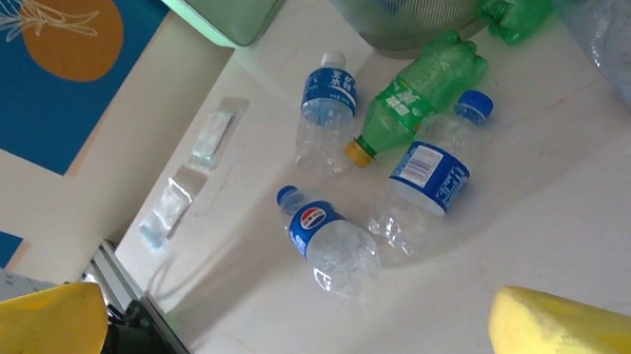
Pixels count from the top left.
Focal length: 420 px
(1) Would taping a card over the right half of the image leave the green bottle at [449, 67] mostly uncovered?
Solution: no
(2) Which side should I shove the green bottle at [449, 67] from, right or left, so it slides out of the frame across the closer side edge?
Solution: left
